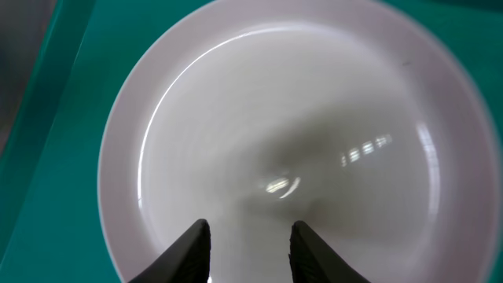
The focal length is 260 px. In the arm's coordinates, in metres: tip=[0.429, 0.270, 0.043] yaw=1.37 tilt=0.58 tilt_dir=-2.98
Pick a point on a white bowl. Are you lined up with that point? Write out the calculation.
White bowl: pixel (297, 114)
Going straight down, the gripper lands at: (268, 213)
Gap right in the image ~ 0.017 m
Gap up in the image ~ 0.053 m
Image right, in the arm's axes = (cos(yaw), sin(yaw)) = (cos(1.37), sin(1.37)) = (0.199, 0.980)
Image up, in the arm's axes = (-sin(yaw), cos(yaw)) = (-0.980, 0.199)
Move = gap right * image right + gap up * image up = 0.017 * (0.199, 0.980) + 0.053 * (-0.980, 0.199) = (-0.049, 0.027) m
Target = tip + move = (0.429, 0.270) + (-0.049, 0.027) = (0.380, 0.297) m
Length of the move = sqrt((-0.049)**2 + 0.027**2) = 0.056 m
Lined up (within 0.02 m)? 0.056 >= 0.02, so no
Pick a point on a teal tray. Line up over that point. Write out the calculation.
Teal tray: pixel (104, 31)
Going straight down, the gripper lands at: (268, 213)
Gap right in the image ~ -0.122 m
Gap up in the image ~ 0.123 m
Image right, in the arm's axes = (cos(yaw), sin(yaw)) = (cos(1.37), sin(1.37)) = (0.199, 0.980)
Image up, in the arm's axes = (-sin(yaw), cos(yaw)) = (-0.980, 0.199)
Move = gap right * image right + gap up * image up = -0.122 * (0.199, 0.980) + 0.123 * (-0.980, 0.199) = (-0.145, -0.095) m
Target = tip + move = (0.429, 0.270) + (-0.145, -0.095) = (0.284, 0.175) m
Length of the move = sqrt((-0.145)**2 + (-0.095)**2) = 0.173 m
Lined up to begin with (within 0.02 m)? 0.173 >= 0.02, so no
